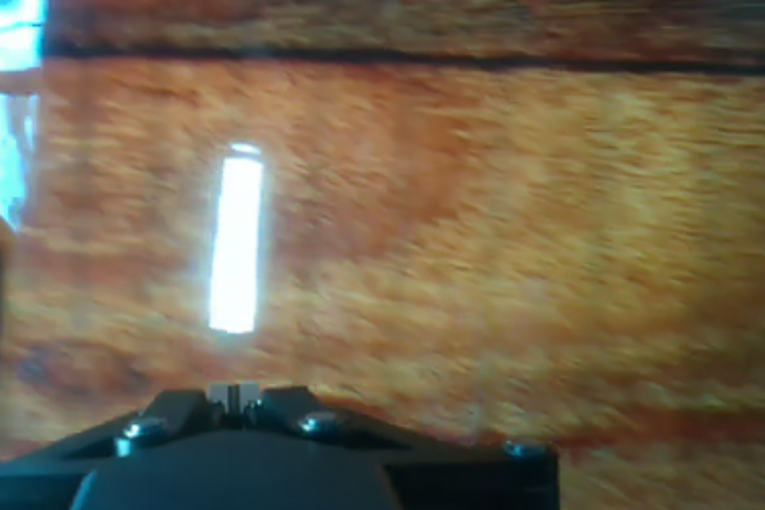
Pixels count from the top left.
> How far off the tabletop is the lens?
39.9 cm
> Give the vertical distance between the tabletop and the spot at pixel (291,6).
0.0 cm
